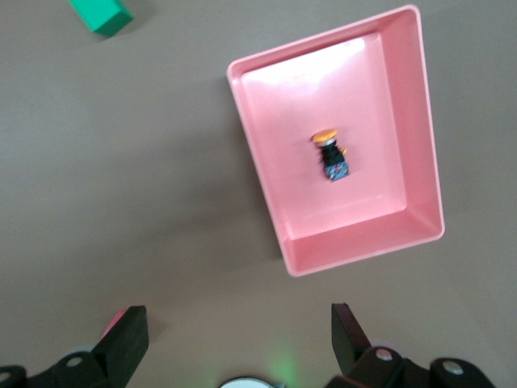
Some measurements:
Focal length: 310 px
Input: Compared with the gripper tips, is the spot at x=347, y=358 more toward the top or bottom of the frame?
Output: bottom
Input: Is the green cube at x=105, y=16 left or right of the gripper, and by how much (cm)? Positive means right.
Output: -19.3
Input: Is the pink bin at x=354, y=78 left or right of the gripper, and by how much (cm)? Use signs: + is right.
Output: +16.0
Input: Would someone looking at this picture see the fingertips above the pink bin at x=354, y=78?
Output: no
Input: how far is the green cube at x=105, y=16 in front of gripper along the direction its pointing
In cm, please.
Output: 28.2
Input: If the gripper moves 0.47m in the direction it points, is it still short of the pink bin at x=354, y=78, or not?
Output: no
